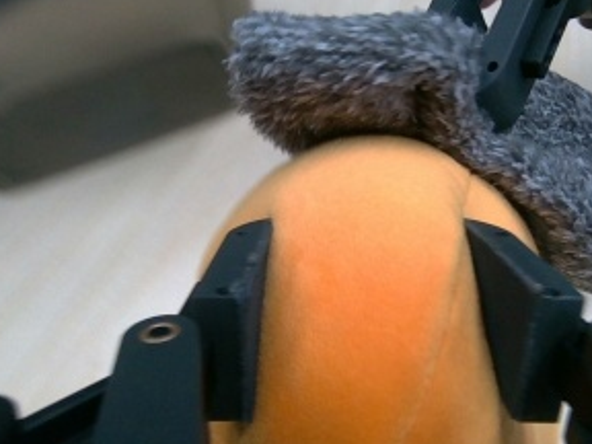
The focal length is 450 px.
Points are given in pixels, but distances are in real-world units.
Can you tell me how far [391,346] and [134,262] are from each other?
202mm

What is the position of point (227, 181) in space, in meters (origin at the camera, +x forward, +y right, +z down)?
(0.281, -0.042, -0.025)

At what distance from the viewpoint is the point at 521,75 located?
0.12 meters

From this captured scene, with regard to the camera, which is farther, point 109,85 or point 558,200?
point 109,85

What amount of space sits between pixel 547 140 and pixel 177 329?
120 mm

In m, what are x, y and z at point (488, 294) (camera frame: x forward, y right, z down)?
(0.081, 0.036, 0.014)

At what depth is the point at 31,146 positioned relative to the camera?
284 millimetres

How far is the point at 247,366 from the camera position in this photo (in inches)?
2.95

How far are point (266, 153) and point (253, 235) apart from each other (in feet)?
0.69

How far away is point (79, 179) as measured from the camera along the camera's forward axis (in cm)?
29.8

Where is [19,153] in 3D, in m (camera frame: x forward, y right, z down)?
(0.283, -0.168, -0.042)

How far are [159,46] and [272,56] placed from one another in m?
0.18

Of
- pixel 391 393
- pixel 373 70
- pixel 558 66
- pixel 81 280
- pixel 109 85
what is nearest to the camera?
pixel 391 393

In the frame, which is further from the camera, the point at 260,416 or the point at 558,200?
the point at 558,200

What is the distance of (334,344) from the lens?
0.08m

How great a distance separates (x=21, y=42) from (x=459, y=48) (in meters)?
0.23

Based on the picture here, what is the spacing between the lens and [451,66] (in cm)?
10.7

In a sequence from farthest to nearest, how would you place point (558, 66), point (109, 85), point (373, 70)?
point (558, 66) > point (109, 85) > point (373, 70)

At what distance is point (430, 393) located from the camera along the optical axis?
2.88 inches

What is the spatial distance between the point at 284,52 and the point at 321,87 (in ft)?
0.04

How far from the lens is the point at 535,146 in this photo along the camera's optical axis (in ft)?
0.42

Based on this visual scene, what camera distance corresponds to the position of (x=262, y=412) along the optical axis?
7.8 cm
